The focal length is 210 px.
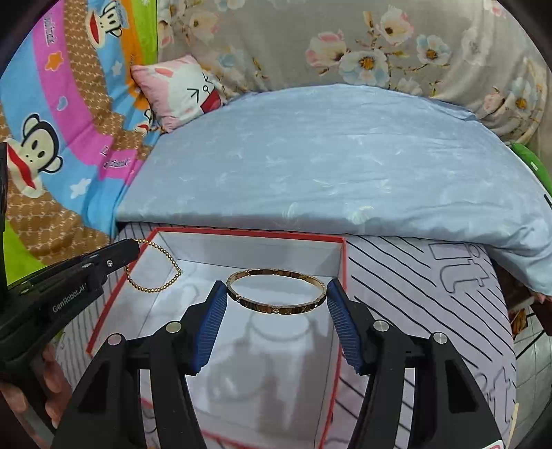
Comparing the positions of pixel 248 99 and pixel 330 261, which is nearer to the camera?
pixel 330 261

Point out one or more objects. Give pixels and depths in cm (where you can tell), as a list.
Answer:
- red box (242, 233): 21.6 cm
- gold bead chain (157, 268)
- gold bangle (276, 291)

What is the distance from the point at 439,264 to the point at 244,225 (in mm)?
267

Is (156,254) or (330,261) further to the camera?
(156,254)

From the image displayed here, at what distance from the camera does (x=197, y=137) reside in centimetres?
54.2

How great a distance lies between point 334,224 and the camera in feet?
0.845

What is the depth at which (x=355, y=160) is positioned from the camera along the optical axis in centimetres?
34.0

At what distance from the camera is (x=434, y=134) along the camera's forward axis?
1.397ft

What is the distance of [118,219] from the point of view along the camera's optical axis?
1.159 feet

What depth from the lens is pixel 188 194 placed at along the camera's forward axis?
0.334 meters

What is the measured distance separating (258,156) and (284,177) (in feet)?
0.323

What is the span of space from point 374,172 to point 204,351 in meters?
0.335

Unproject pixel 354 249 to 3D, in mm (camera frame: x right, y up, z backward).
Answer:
(95, -22, -252)

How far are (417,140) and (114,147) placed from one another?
81.1cm

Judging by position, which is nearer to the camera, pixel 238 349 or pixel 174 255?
pixel 238 349

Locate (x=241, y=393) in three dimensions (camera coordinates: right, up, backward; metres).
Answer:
(-0.033, -0.148, -0.154)

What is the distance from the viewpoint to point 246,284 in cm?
24.2

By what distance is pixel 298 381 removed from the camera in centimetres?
15.8
